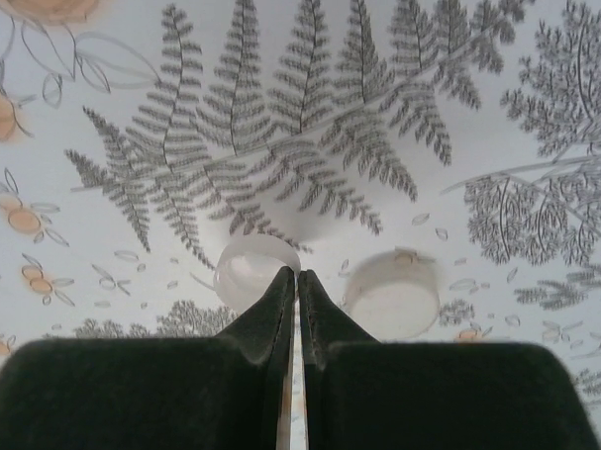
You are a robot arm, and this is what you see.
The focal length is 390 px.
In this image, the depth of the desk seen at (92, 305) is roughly 18.4 centimetres.
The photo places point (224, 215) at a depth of 15.3 centimetres.
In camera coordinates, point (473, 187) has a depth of 14.5 centimetres.
